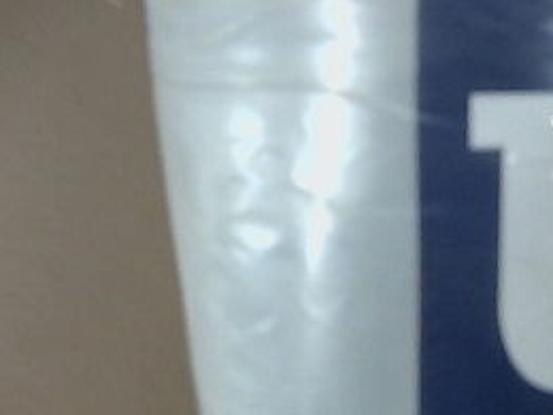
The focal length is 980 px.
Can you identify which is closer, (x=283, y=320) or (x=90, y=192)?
(x=283, y=320)

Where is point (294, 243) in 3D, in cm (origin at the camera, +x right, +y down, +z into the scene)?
(0.2, 0.4, 10.1)

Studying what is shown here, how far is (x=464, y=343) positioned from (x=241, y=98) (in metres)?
0.034

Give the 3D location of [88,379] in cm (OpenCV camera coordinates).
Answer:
(-5.0, 4.6, 27.3)

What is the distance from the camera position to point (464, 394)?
100mm

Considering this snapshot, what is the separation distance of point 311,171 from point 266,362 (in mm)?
22

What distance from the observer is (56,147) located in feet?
0.879

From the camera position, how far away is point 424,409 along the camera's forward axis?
10.1cm

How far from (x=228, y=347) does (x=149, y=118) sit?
0.539ft

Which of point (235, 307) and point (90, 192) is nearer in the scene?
point (235, 307)

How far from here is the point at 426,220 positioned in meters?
0.096

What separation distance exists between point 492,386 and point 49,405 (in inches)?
7.73

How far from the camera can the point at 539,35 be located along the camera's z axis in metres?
0.093

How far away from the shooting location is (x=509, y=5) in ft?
0.302

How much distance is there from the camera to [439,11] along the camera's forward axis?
0.303 feet

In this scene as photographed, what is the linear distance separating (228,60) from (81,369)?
0.616ft

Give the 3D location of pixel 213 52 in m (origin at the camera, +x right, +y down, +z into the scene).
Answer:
(-0.006, -0.016, 0.102)

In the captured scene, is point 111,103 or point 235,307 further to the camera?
point 111,103

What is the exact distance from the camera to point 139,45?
0.869ft

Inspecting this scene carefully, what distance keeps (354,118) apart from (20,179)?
188 millimetres

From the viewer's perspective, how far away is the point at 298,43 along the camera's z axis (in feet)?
0.317
